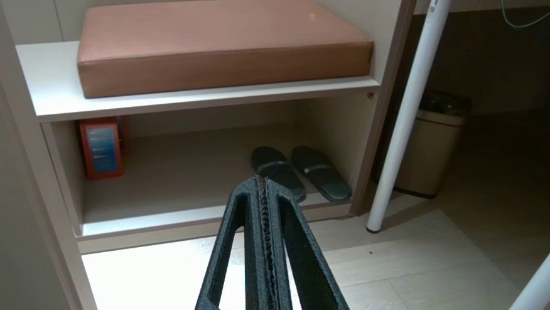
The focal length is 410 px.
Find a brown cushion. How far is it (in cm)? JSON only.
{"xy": [170, 46], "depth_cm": 92.7}
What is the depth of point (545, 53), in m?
1.728
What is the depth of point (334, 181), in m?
1.258
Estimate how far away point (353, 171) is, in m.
1.204
